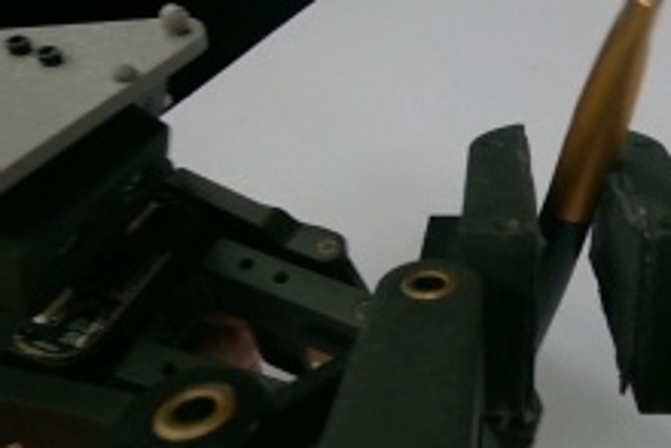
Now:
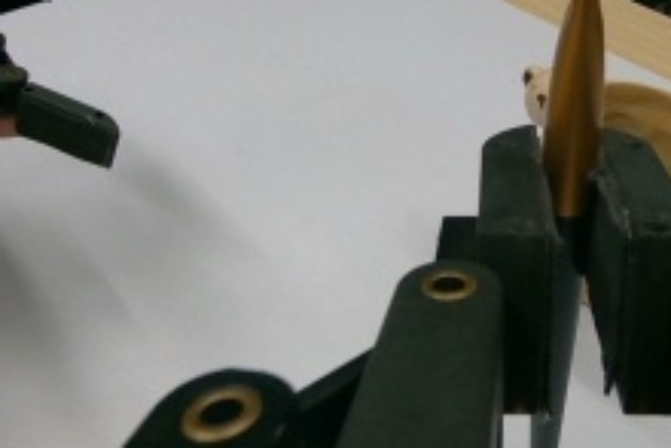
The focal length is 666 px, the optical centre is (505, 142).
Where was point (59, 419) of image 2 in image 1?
hidden
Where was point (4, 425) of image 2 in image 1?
hidden
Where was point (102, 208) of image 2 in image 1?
[417, 153]
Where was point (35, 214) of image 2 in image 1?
[361, 172]
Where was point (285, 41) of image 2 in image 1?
out of view
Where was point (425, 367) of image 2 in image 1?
on the gripper
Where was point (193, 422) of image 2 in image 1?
on the gripper
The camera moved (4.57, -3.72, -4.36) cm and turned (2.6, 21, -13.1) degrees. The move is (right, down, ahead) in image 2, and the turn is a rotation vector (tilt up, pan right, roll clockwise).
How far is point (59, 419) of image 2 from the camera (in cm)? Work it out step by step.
Same point in image 1: hidden, so can't triangulate
Depth ≈ 25.1 cm
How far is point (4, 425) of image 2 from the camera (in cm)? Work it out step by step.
Same point in image 1: hidden, so can't triangulate
Depth ≈ 24.8 cm
